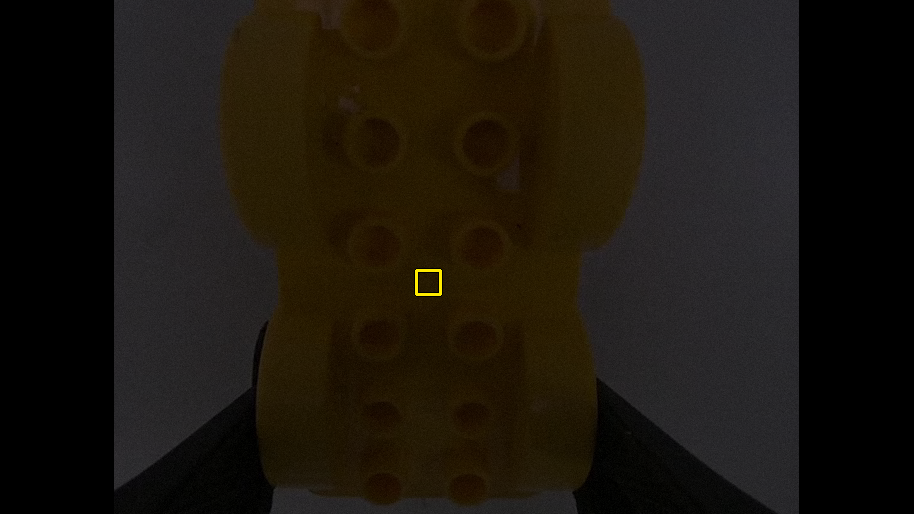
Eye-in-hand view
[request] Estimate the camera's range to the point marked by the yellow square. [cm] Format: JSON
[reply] {"result_cm": 8.0}
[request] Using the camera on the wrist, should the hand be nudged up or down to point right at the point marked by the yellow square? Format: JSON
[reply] {"result": "up"}
